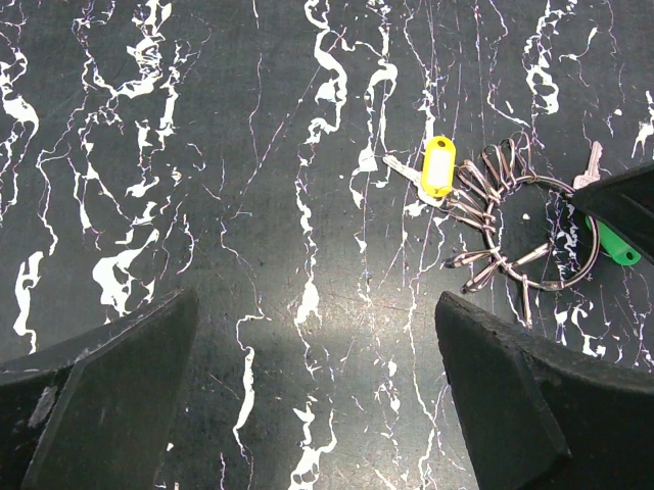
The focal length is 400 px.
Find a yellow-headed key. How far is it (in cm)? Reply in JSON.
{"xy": [436, 178], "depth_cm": 28.5}
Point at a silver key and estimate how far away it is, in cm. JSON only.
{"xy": [582, 179], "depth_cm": 29.7}
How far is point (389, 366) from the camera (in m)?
0.26
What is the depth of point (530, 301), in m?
0.27
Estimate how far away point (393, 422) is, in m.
0.25
